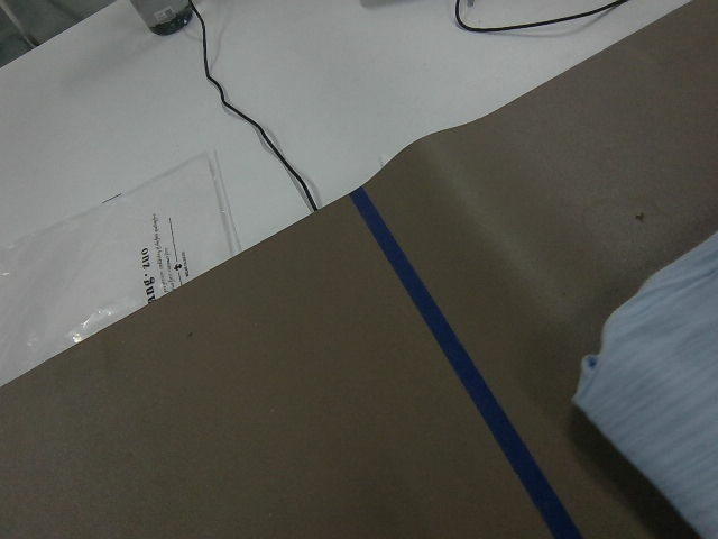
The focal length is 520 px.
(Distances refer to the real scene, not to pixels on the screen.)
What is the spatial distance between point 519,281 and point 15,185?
638 millimetres

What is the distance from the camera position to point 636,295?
0.25m

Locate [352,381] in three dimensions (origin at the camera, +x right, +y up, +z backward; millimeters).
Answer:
(-4, -58, -278)

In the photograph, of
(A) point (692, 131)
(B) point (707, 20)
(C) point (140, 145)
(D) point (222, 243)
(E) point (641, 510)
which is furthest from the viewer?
(C) point (140, 145)

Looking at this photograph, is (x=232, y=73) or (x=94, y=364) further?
(x=232, y=73)

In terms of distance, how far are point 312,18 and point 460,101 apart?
25.5cm

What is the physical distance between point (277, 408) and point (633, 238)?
208 millimetres

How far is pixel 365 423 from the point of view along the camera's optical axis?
264 mm

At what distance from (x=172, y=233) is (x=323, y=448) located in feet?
1.09

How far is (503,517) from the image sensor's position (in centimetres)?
22.6

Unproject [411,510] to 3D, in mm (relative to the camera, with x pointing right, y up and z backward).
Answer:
(24, -108, -238)

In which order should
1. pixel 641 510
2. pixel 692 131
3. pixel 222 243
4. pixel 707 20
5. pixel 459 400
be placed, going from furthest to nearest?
pixel 222 243
pixel 707 20
pixel 692 131
pixel 459 400
pixel 641 510

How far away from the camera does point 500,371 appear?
0.26 metres

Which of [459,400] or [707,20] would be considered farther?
[707,20]

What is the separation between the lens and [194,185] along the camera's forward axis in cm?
54.8

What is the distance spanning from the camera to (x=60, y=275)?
53.6cm

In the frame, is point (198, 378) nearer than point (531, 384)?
No

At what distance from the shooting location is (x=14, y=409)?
0.33 metres

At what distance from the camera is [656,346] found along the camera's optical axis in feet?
0.75

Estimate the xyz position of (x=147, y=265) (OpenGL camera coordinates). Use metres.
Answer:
(-0.206, 0.007, -0.507)

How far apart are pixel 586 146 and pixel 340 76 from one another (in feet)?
1.10

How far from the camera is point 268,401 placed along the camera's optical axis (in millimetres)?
286

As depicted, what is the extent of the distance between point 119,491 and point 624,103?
0.37 metres
